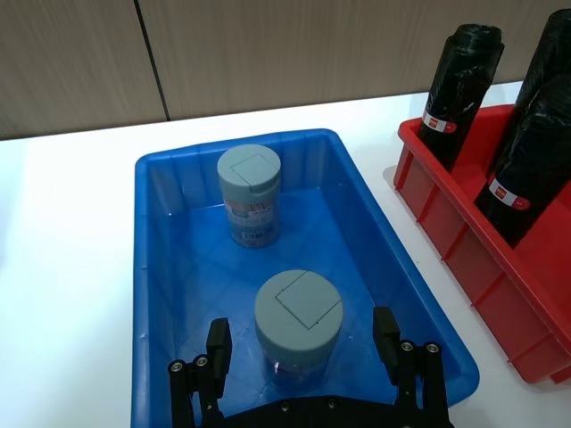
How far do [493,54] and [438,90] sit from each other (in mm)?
43

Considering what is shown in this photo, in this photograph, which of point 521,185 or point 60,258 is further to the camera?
point 60,258

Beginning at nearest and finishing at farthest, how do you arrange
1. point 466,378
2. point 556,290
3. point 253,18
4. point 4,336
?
point 466,378, point 4,336, point 556,290, point 253,18

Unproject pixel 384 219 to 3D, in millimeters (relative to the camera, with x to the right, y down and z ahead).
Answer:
(69, 7, 252)

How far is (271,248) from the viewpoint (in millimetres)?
314

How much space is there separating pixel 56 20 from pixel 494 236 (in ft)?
1.441

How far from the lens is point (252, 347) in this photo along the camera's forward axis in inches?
10.13

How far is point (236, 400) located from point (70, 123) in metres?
0.381

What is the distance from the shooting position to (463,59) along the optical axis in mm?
256

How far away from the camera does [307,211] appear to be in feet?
1.133

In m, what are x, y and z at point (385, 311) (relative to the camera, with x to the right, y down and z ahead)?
(0.049, 0.051, 0.175)

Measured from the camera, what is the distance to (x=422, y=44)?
465mm

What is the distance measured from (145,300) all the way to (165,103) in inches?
12.17

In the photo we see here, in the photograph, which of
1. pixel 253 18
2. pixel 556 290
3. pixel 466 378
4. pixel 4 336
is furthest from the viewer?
pixel 253 18

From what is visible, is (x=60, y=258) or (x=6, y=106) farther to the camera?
(x=6, y=106)

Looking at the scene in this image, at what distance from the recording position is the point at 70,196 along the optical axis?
14.24 inches

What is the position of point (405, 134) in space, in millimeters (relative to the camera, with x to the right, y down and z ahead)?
(109, -70, 323)

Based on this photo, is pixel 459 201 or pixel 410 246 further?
pixel 410 246

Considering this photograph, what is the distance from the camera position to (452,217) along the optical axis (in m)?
0.289

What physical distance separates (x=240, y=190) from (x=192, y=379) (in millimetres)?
136

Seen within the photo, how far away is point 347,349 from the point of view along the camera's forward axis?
257mm

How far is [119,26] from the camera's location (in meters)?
0.364

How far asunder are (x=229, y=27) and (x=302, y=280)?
320 millimetres
